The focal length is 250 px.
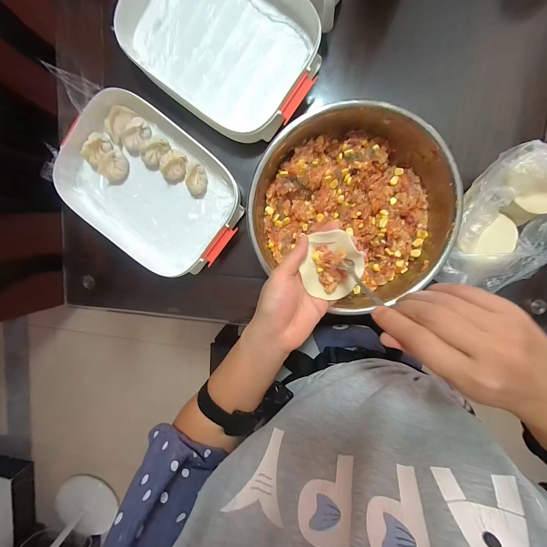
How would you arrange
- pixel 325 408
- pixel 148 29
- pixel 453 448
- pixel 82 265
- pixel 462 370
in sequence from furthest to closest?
pixel 82 265, pixel 148 29, pixel 325 408, pixel 453 448, pixel 462 370

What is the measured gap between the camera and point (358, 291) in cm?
38.3

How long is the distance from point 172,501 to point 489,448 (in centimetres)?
28.1

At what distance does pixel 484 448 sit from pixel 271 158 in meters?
0.370

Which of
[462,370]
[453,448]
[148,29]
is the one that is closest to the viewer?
[462,370]

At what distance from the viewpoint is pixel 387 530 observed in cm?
16.8

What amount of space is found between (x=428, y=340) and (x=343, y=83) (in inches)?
17.50

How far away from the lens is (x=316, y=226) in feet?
1.241

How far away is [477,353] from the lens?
0.521ft

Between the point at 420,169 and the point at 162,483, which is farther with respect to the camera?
the point at 420,169

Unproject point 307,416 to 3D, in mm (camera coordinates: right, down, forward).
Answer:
(35, 147, 257)

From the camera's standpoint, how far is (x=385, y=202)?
1.204 ft

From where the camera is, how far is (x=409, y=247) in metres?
0.370

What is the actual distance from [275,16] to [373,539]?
63.1 centimetres

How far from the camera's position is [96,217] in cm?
45.0

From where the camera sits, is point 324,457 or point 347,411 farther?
point 347,411

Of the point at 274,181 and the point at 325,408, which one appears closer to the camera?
the point at 325,408

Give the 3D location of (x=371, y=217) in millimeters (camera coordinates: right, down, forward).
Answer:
(150, -86, 381)

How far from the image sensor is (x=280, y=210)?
1.299ft

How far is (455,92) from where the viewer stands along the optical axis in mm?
394

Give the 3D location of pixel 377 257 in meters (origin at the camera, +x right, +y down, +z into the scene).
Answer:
(0.158, -0.024, 0.379)

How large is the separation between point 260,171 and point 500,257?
1.153 ft

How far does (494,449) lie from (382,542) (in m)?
0.123
